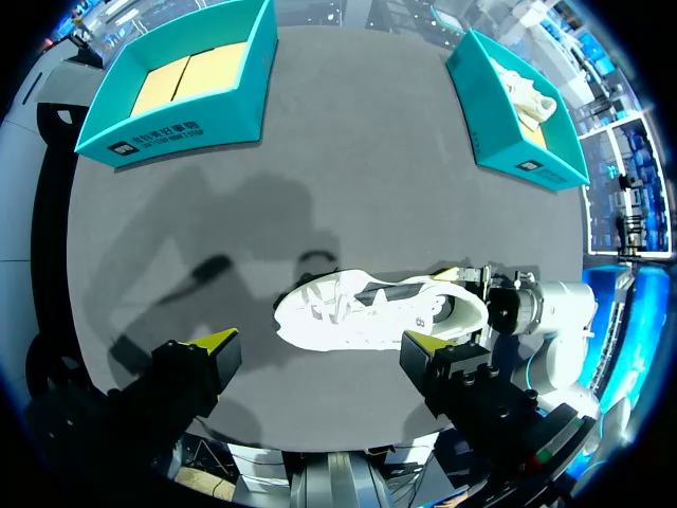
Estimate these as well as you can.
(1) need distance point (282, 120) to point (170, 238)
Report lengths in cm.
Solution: 27.9 centimetres
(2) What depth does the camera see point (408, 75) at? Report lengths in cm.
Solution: 33.9 centimetres
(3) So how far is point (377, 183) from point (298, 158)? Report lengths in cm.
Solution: 13.0 centimetres
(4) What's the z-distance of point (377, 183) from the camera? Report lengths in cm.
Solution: 34.0 centimetres
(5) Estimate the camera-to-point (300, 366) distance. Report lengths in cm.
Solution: 33.7 centimetres
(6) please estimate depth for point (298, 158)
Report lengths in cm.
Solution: 32.9 centimetres
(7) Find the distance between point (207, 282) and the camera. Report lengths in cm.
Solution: 32.3 centimetres
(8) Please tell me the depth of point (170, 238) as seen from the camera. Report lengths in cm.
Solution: 31.5 centimetres
